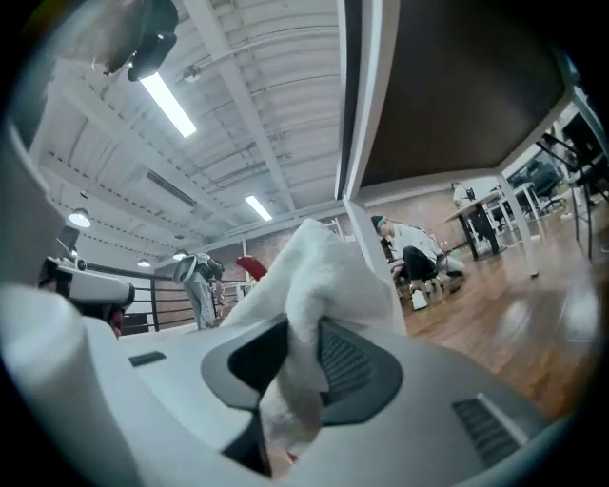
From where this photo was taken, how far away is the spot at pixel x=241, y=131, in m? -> 1.963 m
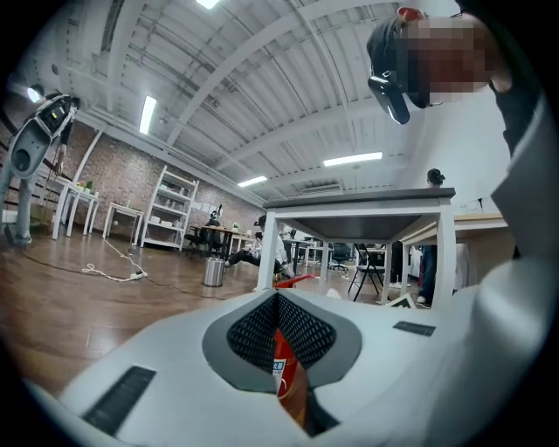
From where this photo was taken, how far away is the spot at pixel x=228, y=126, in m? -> 2.511 m
